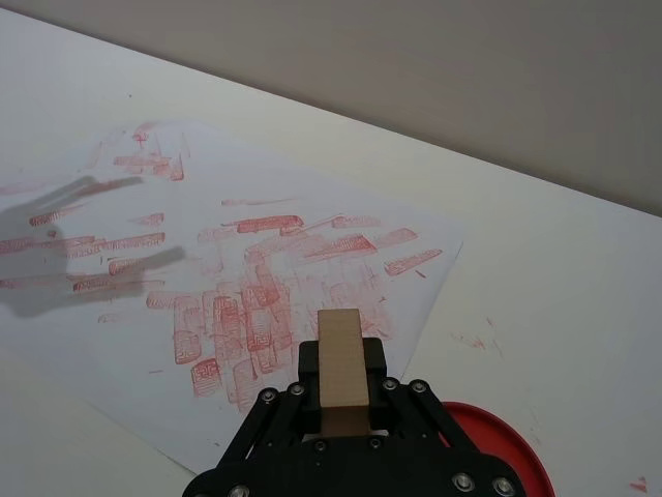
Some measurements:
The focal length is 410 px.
### Give the pixel coordinates of the paper.
(212, 198)

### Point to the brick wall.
Not found

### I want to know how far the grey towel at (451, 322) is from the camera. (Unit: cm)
No grey towel in this image

